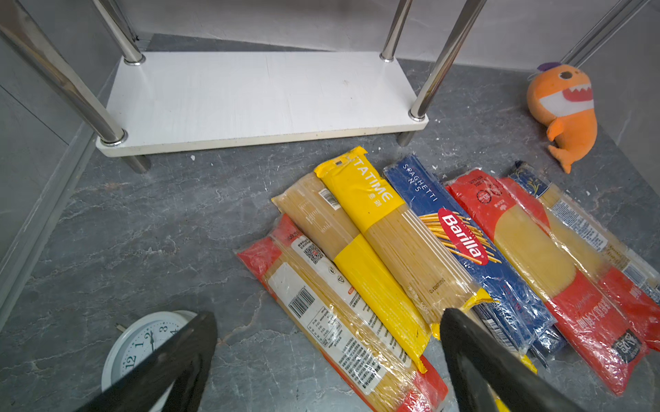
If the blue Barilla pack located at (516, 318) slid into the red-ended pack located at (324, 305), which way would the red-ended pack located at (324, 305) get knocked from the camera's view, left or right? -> Left
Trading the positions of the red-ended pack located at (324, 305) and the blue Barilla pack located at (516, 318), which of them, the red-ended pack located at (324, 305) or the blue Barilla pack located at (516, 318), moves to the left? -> The blue Barilla pack
